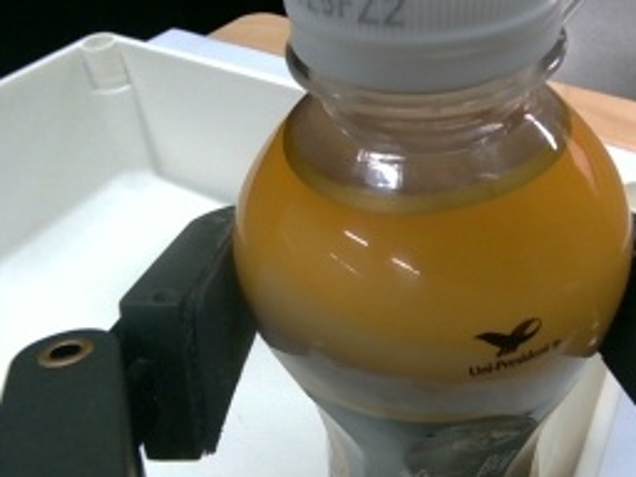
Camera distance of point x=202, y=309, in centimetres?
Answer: 7.6
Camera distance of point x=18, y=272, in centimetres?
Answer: 29.5
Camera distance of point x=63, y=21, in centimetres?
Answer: 106.7
